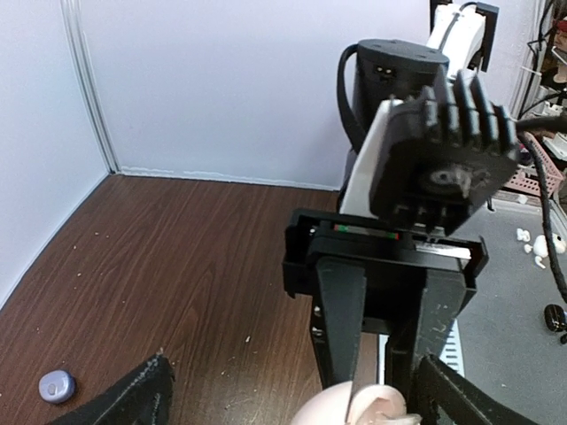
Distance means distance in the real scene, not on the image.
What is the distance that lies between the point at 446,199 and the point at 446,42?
286 millimetres

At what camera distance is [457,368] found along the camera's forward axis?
34.2cm

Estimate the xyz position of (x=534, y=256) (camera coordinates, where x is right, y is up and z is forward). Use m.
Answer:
(0.515, -0.074, 0.483)

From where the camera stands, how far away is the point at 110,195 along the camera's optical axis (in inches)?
25.72

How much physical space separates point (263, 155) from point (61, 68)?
0.566 metres

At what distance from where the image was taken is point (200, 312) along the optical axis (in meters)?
0.426

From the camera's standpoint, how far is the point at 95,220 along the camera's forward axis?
23.06 inches

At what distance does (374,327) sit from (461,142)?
0.122 metres

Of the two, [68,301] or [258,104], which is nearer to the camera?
[68,301]

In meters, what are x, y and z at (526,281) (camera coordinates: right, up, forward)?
(0.451, -0.114, 0.441)

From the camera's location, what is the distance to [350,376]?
0.319 feet

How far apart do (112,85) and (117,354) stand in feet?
2.058

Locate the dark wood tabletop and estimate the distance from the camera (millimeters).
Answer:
(178, 266), 492 millimeters

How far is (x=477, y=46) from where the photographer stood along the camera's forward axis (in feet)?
0.890

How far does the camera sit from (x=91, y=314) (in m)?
0.408

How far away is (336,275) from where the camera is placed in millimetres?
116

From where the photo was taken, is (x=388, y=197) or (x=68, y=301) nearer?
(x=388, y=197)

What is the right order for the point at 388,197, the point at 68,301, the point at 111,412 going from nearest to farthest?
the point at 111,412, the point at 388,197, the point at 68,301
